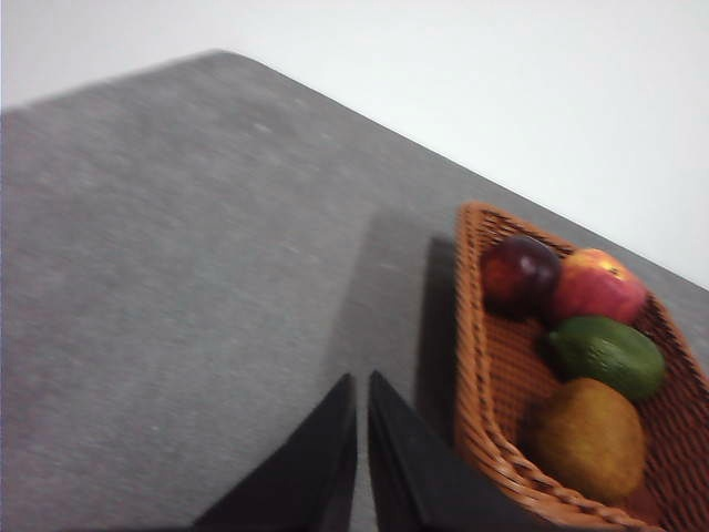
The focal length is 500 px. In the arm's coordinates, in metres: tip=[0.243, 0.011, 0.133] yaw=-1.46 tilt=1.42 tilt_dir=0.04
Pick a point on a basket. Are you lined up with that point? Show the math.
Basket: pixel (487, 411)
Spot straight below the gripper: below the image
Gap right in the image ≈ 0.083 m
Gap up in the image ≈ 0.071 m
Image right, in the arm's axes = (cos(yaw), sin(yaw)) = (cos(-1.46), sin(-1.46)) = (0.111, -0.994)
Image up, in the arm's axes = (-sin(yaw), cos(yaw)) = (0.994, 0.111)
Move = gap right × image right + gap up × image up = 0.083 × (0.111, -0.994) + 0.071 × (0.994, 0.111) = (0.080, -0.075) m
Goal = tip + move = (0.243, 0.011) + (0.080, -0.075) = (0.323, -0.064) m
Distance to move = √(0.080² + (-0.075)²) = 0.110 m
Lined up (within 0.02 m)? 0.110 ≥ 0.02, so no
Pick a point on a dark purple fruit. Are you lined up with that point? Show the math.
Dark purple fruit: pixel (520, 274)
Spot straight below the gripper: below the image
Gap right in the image ≈ 0.147 m
Gap up in the image ≈ 0.227 m
Image right, in the arm's axes = (cos(yaw), sin(yaw)) = (cos(-1.46), sin(-1.46)) = (0.111, -0.994)
Image up, in the arm's axes = (-sin(yaw), cos(yaw)) = (0.994, 0.111)
Move = gap right × image right + gap up × image up = 0.147 × (0.111, -0.994) + 0.227 × (0.994, 0.111) = (0.242, -0.121) m
Goal = tip + move = (0.243, 0.011) + (0.242, -0.121) = (0.485, -0.110) m
Distance to move = √(0.242² + (-0.121)²) = 0.271 m
Lined up (within 0.02 m)? 0.271 ≥ 0.02, so no
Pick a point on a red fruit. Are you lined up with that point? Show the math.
Red fruit: pixel (597, 284)
Spot straight below the gripper: below the image
Gap right in the image ≈ 0.208 m
Gap up in the image ≈ 0.232 m
Image right, in the arm's axes = (cos(yaw), sin(yaw)) = (cos(-1.46), sin(-1.46)) = (0.111, -0.994)
Image up, in the arm's axes = (-sin(yaw), cos(yaw)) = (0.994, 0.111)
Move = gap right × image right + gap up × image up = 0.208 × (0.111, -0.994) + 0.232 × (0.994, 0.111) = (0.254, -0.181) m
Goal = tip + move = (0.243, 0.011) + (0.254, -0.181) = (0.497, -0.170) m
Distance to move = √(0.254² + (-0.181)²) = 0.312 m
Lined up (within 0.02 m)? 0.312 ≥ 0.02, so no
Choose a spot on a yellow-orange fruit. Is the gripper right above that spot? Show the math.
Yellow-orange fruit: pixel (587, 438)
Spot straight below the gripper: below the image
Gap right in the image ≈ 0.153 m
Gap up in the image ≈ 0.089 m
Image right, in the arm's axes = (cos(yaw), sin(yaw)) = (cos(-1.46), sin(-1.46)) = (0.111, -0.994)
Image up, in the arm's axes = (-sin(yaw), cos(yaw)) = (0.994, 0.111)
Move = gap right × image right + gap up × image up = 0.153 × (0.111, -0.994) + 0.089 × (0.994, 0.111) = (0.105, -0.142) m
Goal = tip + move = (0.243, 0.011) + (0.105, -0.142) = (0.348, -0.131) m
Distance to move = √(0.105² + (-0.142)²) = 0.177 m
Lined up (within 0.02 m)? 0.177 ≥ 0.02, so no
